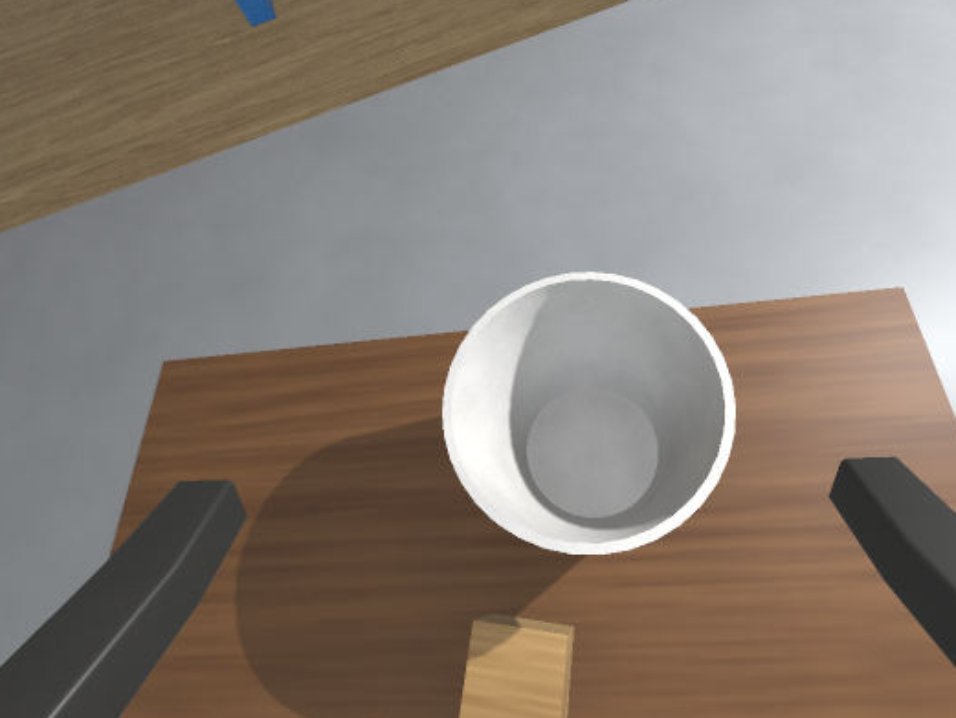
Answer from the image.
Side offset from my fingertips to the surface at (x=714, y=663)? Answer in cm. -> 7.0 cm to the right
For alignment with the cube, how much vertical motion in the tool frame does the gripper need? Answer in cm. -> 11.9 cm down
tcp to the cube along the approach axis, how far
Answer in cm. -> Around 2.7 cm
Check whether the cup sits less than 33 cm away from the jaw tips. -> Yes
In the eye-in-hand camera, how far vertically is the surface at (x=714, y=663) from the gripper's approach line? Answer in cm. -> 13.6 cm down
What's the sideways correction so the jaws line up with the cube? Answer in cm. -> 0.4 cm to the left
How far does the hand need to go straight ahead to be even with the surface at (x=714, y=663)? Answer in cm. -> Around 4.2 cm
